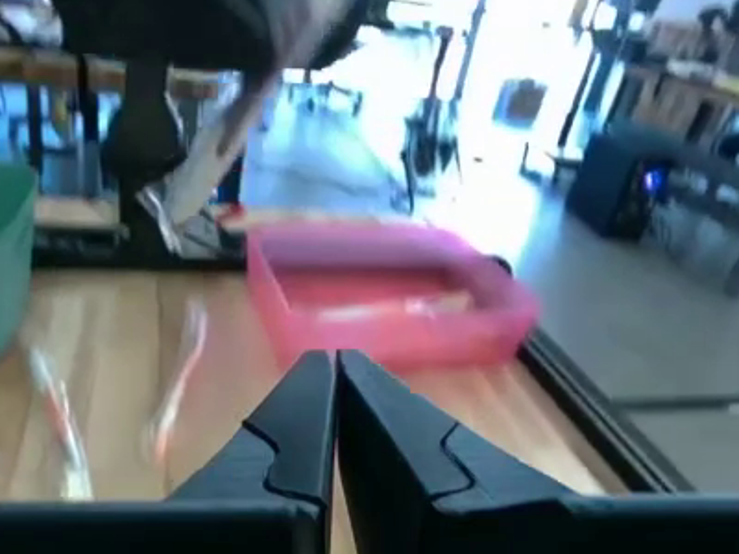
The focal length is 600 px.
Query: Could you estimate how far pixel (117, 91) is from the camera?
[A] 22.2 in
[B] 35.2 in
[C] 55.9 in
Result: C
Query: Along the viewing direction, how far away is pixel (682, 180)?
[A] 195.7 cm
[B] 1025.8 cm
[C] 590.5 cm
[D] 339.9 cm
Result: D
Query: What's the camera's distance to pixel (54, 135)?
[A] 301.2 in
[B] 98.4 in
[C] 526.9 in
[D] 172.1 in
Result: B
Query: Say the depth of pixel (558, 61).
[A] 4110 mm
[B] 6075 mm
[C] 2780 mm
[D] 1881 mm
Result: A
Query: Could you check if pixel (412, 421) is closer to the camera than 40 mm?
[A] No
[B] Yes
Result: A
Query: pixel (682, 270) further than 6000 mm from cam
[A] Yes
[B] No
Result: B
